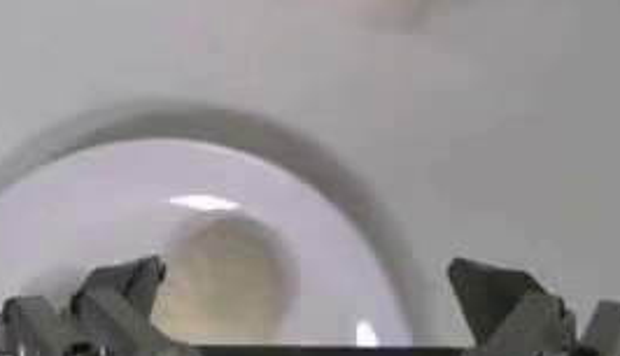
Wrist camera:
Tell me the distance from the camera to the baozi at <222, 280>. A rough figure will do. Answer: About 473 mm
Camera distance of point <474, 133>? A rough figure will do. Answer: About 499 mm
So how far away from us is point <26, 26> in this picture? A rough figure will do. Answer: About 452 mm
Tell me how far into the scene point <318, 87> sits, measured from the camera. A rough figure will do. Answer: About 482 mm
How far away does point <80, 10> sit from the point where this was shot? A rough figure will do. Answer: About 456 mm
